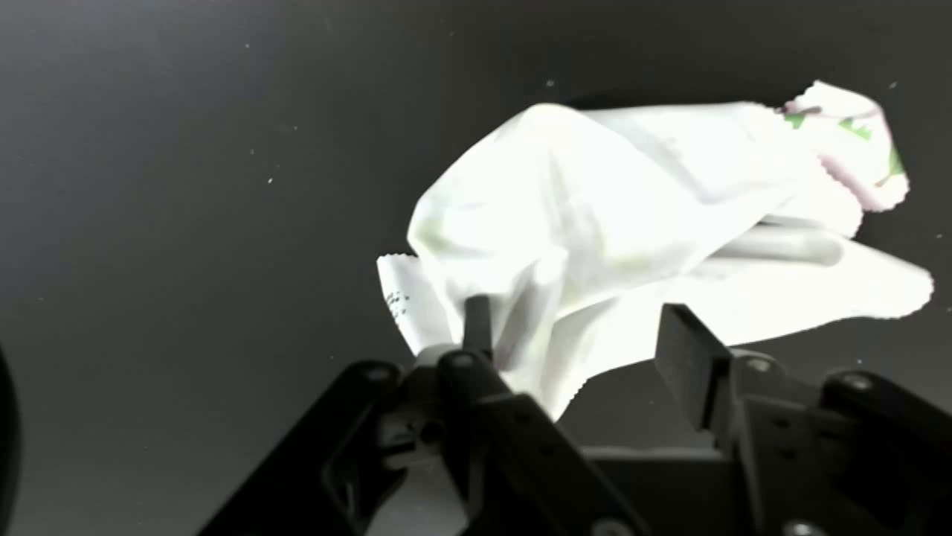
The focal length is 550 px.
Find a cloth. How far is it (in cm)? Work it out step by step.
Position in the image: (594, 193)
Opposite edges: (388, 308), (886, 162)
Span in the image = √((886 - 388)² + (308 - 162)²) = 519 px
Physical span ≈ 18.2 cm
Distance = focal length × physical span / span in the image = 550 × 18.2 / 519 = 19.3 cm
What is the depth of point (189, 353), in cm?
29.9
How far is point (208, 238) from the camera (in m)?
0.252
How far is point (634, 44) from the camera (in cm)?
17.4
